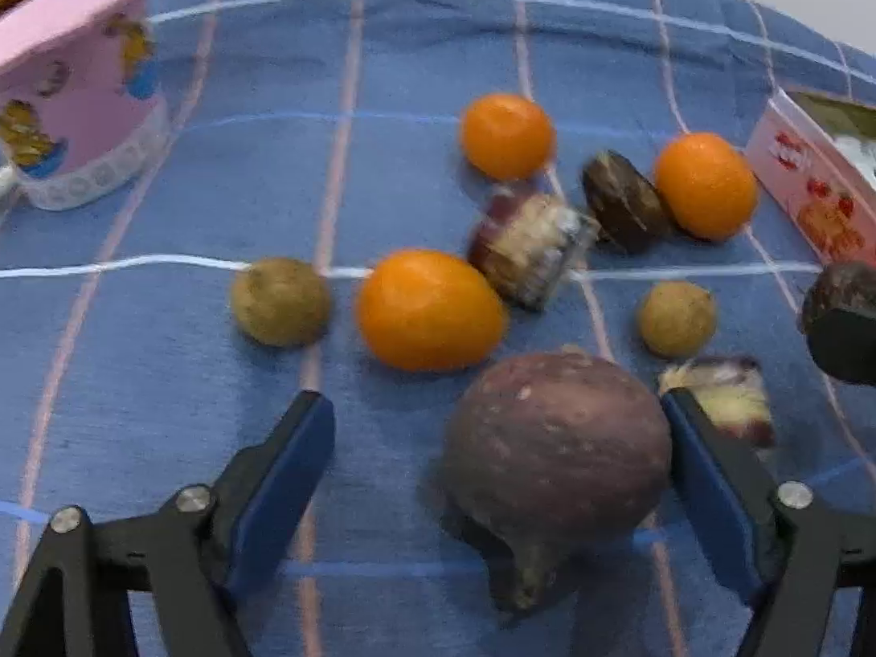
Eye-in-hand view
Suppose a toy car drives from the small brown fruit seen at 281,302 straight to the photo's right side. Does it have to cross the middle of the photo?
Yes.
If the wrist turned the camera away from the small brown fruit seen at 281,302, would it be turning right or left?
Right.
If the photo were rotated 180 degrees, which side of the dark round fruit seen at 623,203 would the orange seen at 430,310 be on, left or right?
Right.
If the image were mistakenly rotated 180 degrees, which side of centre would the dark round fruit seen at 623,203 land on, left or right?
Left.
